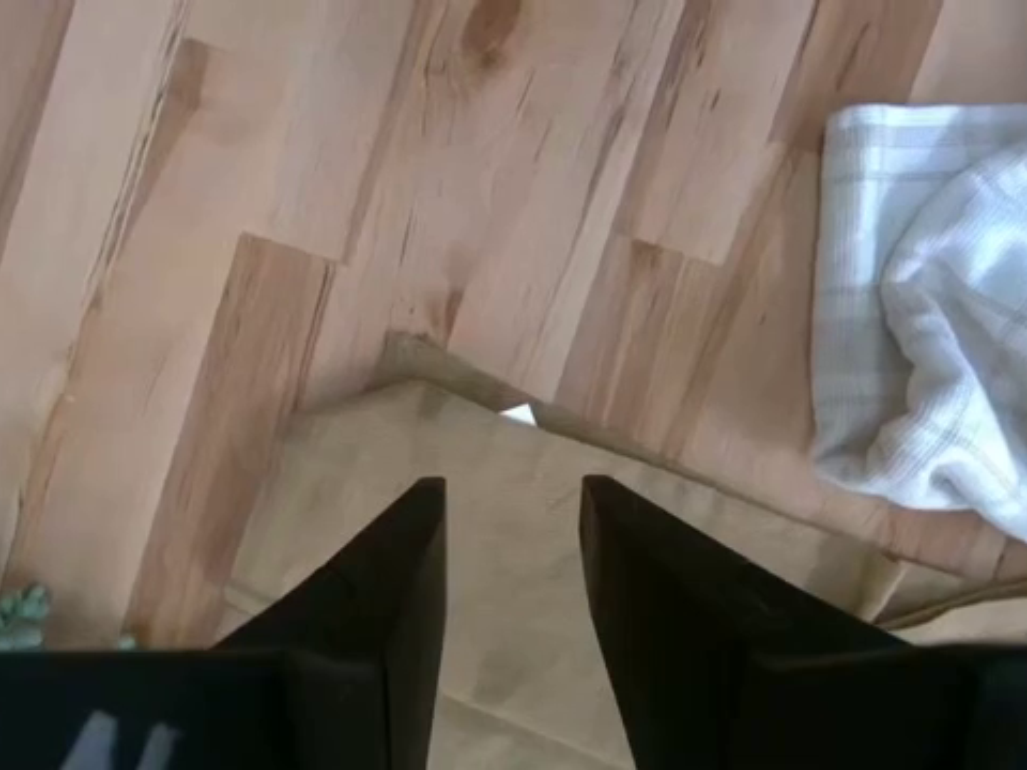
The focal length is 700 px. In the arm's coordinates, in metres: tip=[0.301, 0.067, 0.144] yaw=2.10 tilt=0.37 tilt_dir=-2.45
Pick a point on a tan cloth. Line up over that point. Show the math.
Tan cloth: at (381, 458)
Spot straight below the gripper: (509, 436)
Offset right in the picture ≈ -0.049 m
Offset up in the picture ≈ -0.008 m
Picture right, in the arm's axes = (cos(yaw), sin(yaw)) = (cos(2.10), sin(2.10)) = (-0.505, 0.863)
Picture up, in the arm's axes = (-sin(yaw), cos(yaw)) = (-0.863, -0.505)
Move = offset right × picture right + offset up × picture up = -0.049 × (-0.505, 0.863) + (-0.008) × (-0.863, -0.505) = (0.032, -0.038) m
New position = tip + move = (0.301, 0.067) + (0.032, -0.038) = (0.333, 0.029) m
Distance to move = √(0.032² + (-0.038)²) = 0.050 m
Lined up before moving (within 0.02 m)? 0.050 ≥ 0.02, so no
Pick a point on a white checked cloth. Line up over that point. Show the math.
White checked cloth: at (1000, 321)
Spot straight below the gripper: (509, 436)
Offset right in the picture ≈ 0.160 m
Offset up in the picture ≈ 0.041 m
Picture right, in the arm's axes = (cos(yaw), sin(yaw)) = (cos(2.10), sin(2.10)) = (-0.505, 0.863)
Picture up, in the arm's axes = (-sin(yaw), cos(yaw)) = (-0.863, -0.505)
Move = offset right × picture right + offset up × picture up = 0.160 × (-0.505, 0.863) + 0.041 × (-0.863, -0.505) = (-0.116, 0.117) m
New position = tip + move = (0.301, 0.067) + (-0.116, 0.117) = (0.185, 0.184) m
Distance to move = √((-0.116)² + 0.117²) = 0.165 m
Lined up before moving (within 0.02 m)? 0.165 ≥ 0.02, so no
